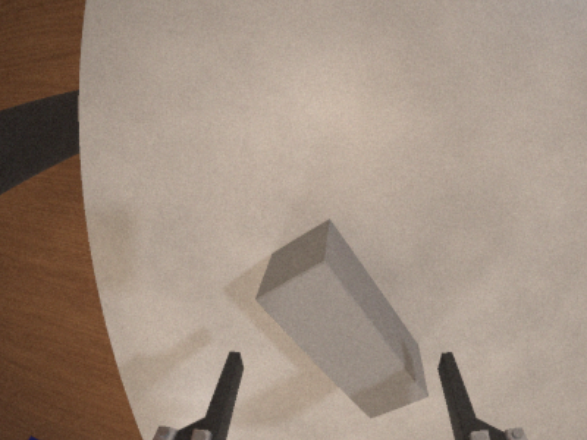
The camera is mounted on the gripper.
**Question:** the block less than 5 cm from the end effector fingertips
**Answer:** yes

**Question:** the surface at [476, 160] less than 27 cm from the end effector fingertips
**Answer:** yes

**Question:** the surface at [237, 321] less than 20 cm from the end effector fingertips
**Answer:** yes

**Question:** the surface at [395, 27] less than 8 cm from the end effector fingertips
**Answer:** no

